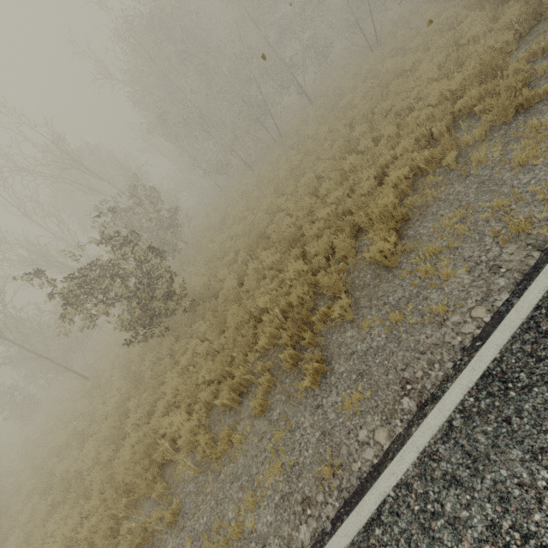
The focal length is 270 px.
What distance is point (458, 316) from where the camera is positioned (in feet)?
12.0

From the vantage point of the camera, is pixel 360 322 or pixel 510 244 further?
pixel 360 322

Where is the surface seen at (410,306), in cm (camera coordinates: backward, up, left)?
(-424, -51, -211)

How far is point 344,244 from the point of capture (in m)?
5.85

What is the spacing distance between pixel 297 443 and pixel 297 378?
3.53 feet

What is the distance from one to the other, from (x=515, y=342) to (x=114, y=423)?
34.4 feet

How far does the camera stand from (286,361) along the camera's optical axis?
522cm

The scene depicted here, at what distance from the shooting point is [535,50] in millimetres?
5895

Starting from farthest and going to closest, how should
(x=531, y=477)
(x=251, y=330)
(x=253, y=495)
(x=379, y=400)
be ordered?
1. (x=251, y=330)
2. (x=253, y=495)
3. (x=379, y=400)
4. (x=531, y=477)

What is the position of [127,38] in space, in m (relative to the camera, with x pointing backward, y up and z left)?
(-18.11, 15.59, 9.71)

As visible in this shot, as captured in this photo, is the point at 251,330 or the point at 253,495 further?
the point at 251,330

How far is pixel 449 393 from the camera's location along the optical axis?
10.0 ft

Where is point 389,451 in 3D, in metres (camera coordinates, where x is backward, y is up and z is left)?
(-3.18, -2.06, -1.34)

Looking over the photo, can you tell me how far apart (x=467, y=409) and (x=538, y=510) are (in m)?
0.84

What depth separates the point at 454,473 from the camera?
260 cm

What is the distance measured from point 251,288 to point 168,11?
1828cm

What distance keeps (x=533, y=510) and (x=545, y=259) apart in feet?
8.60

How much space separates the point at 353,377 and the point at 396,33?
65.1 ft

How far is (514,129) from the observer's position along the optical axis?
16.8ft

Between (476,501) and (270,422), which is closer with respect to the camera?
(476,501)

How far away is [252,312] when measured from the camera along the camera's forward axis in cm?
737

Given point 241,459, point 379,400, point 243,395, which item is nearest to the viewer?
point 379,400

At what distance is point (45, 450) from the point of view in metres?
12.0
